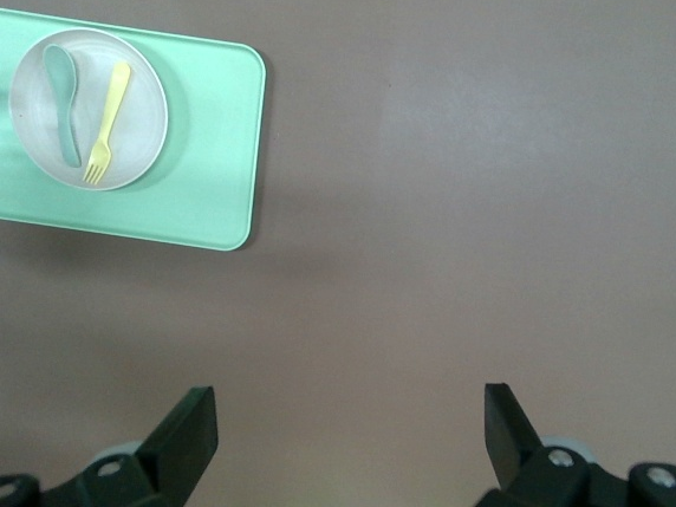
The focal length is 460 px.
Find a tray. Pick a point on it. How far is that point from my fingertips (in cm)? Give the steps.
Where the fingertips would meet: at (350, 391), depth ~ 16.4 cm
Tray: at (213, 140), depth ~ 59.2 cm
Forward = object depth - fingertip depth = 59.2 - 16.4 = 42.8 cm
Right of the fingertips ~ -20.7 cm
Down from the fingertips ~ -17.0 cm
Straight-line distance = sqrt(forward**2 + right**2 + down**2) = sqrt(42.8**2 + (-20.7)**2 + (-17.0)**2) = 50.5 cm
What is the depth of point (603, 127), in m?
0.585
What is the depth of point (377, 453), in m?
0.666
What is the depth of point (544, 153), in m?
0.592
